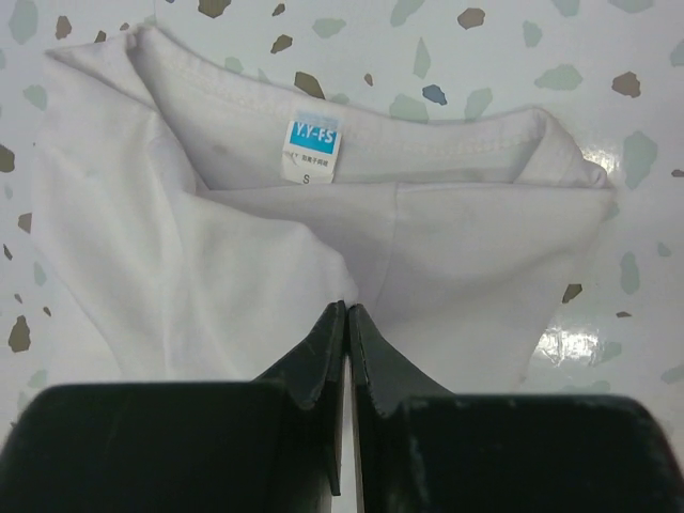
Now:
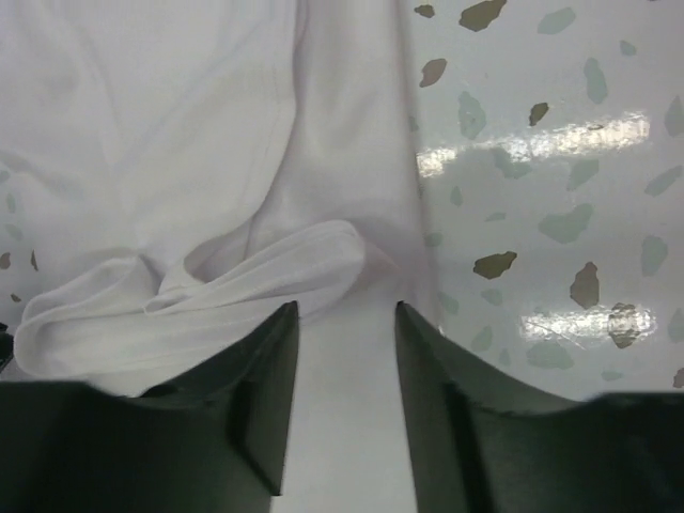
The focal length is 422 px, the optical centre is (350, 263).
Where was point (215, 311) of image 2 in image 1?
hidden
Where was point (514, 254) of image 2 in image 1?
hidden
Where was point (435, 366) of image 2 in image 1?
on the gripper
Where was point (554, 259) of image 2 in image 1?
hidden
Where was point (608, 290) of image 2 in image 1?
hidden
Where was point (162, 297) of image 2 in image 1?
hidden
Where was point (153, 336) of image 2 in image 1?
hidden
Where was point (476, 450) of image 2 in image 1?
on the gripper
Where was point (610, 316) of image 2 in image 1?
hidden
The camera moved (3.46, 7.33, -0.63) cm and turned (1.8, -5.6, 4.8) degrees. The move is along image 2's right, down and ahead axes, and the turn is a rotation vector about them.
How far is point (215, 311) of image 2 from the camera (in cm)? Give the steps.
Same point in image 1: hidden, so can't triangulate
Depth ≈ 20.5 cm
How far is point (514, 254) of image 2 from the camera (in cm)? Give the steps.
Same point in image 1: hidden, so can't triangulate
Depth ≈ 19.0 cm
